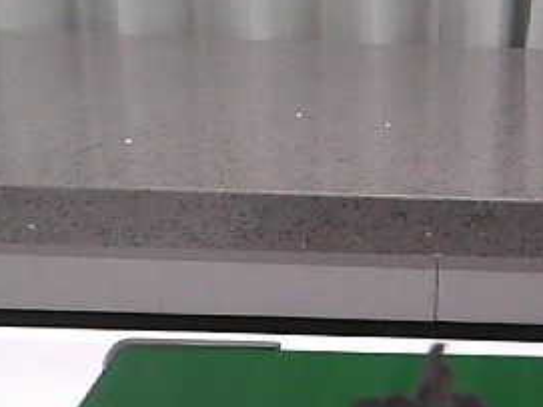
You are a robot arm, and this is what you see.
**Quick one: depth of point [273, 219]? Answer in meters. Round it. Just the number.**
0.61

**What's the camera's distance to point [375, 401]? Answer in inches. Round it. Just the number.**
4

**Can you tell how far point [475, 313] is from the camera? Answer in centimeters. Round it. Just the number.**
62

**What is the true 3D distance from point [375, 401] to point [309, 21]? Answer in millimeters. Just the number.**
1124

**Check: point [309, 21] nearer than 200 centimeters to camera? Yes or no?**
Yes

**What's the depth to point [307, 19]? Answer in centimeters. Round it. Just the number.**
121

